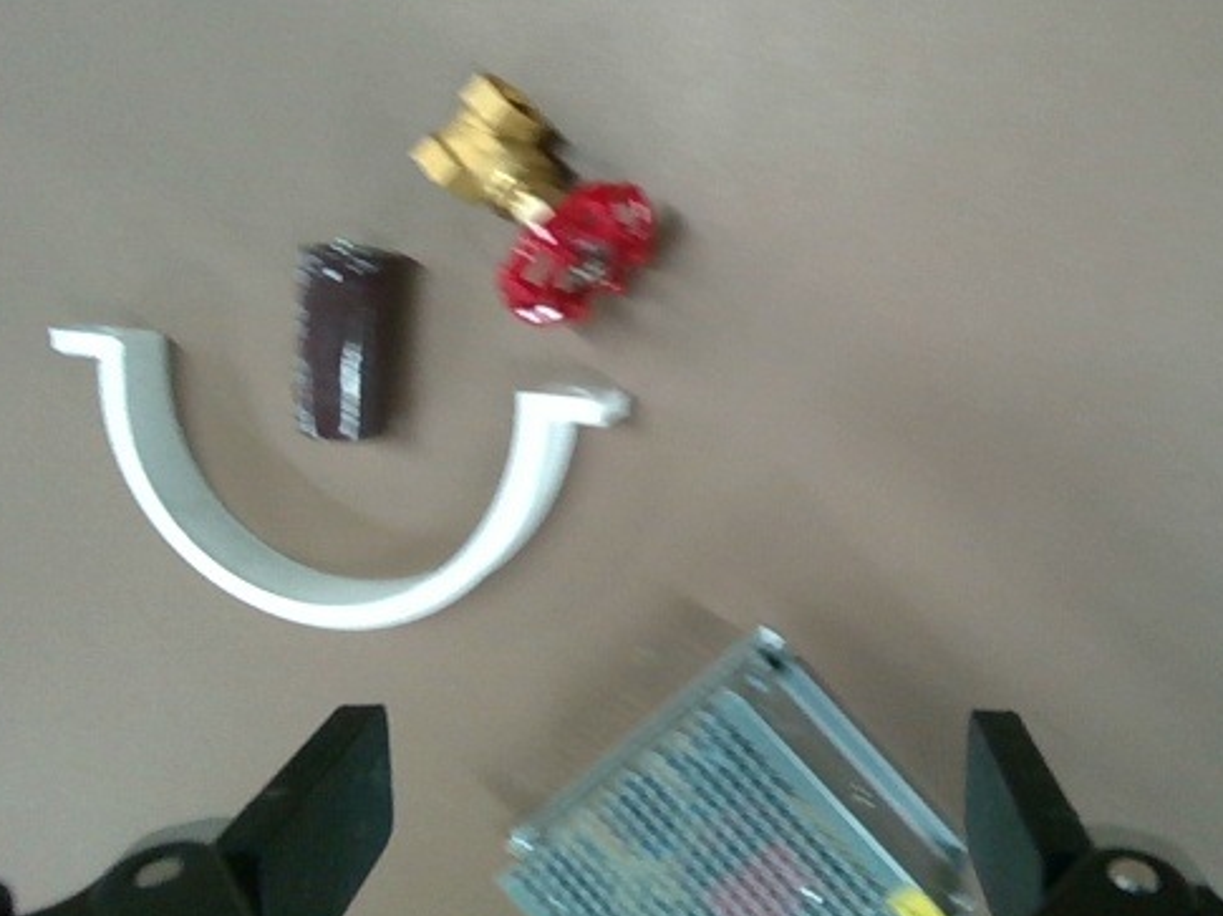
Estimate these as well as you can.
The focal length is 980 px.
Which way, left or right in the image, would the dark brown electrolytic capacitor be shoved if the red valve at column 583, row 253 were pushed straight into it?

Left

To find the dark brown electrolytic capacitor in a copy of this photo flipped top-to-bottom, should you look on the left or right?

Left

